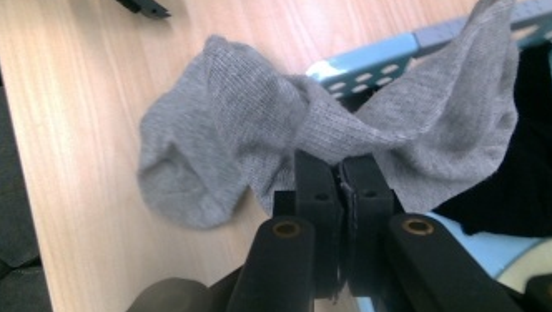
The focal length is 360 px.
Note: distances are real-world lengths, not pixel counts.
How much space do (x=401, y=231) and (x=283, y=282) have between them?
2.6 centimetres

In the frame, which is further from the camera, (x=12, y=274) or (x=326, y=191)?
(x=12, y=274)

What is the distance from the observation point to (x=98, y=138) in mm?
273

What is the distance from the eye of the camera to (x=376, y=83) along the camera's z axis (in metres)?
0.206

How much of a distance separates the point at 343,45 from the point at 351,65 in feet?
0.314

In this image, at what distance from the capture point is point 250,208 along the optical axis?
0.257 meters

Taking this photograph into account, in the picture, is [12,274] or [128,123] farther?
[12,274]

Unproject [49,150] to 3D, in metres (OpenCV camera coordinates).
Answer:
(-0.167, -0.004, 0.275)

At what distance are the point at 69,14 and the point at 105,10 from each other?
29 mm

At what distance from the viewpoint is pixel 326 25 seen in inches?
10.52

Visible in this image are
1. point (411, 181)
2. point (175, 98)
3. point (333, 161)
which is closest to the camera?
point (333, 161)

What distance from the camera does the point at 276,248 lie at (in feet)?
0.214

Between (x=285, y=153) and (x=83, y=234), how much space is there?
0.695 feet

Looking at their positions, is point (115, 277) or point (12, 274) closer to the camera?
point (115, 277)

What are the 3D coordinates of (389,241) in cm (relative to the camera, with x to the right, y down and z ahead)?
(2.2, 1.7, 7.0)

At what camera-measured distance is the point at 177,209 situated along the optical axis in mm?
260

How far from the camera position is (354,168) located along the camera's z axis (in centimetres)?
9.1

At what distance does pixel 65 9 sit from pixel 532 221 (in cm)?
37.1

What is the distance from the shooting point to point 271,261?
2.43 inches

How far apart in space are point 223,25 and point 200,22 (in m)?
0.018

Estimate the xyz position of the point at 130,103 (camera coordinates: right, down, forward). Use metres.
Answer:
(-0.107, -0.039, 0.274)

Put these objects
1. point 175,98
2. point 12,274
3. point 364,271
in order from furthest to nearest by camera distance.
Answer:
point 12,274 → point 175,98 → point 364,271

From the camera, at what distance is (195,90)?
0.261 m
